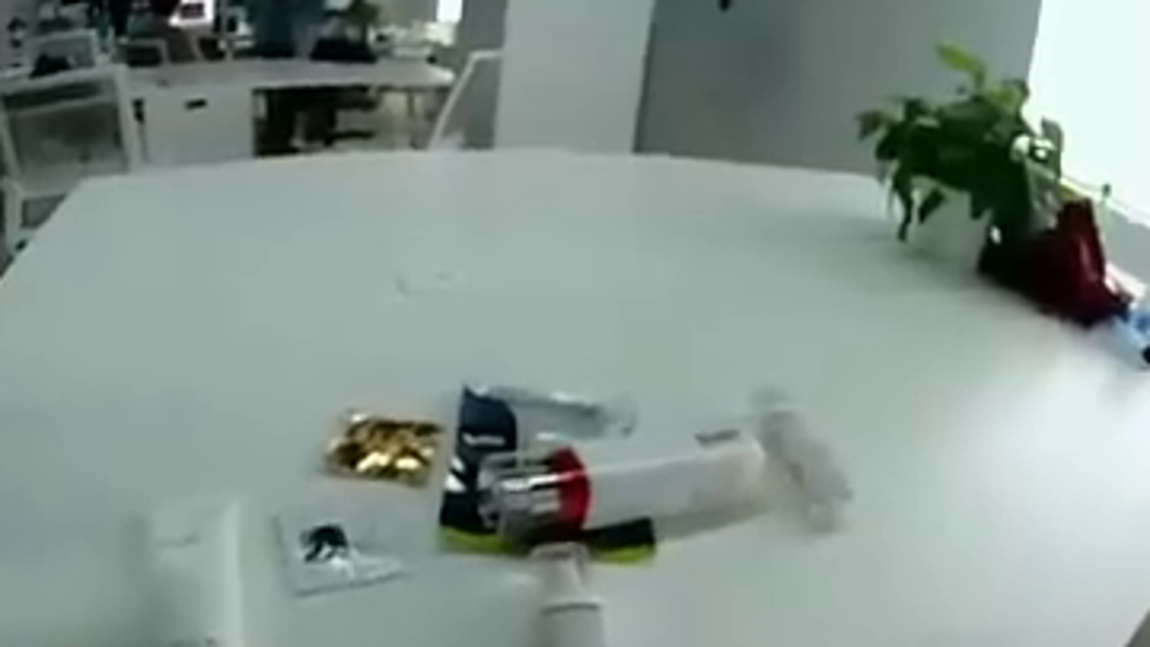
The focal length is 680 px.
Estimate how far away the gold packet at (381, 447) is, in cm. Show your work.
Physical size ~ 6.7 cm
Endpoints: (330, 441), (434, 454)
Size in the image = sqrt((434 - 330)**2 + (454 - 441)**2) = 105 px
Depth = focal length * physical size / size in the image = 680 * 6.7 / 105 = 43.4 cm
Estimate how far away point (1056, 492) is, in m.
0.42
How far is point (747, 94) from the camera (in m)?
3.09
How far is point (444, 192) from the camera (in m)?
0.91
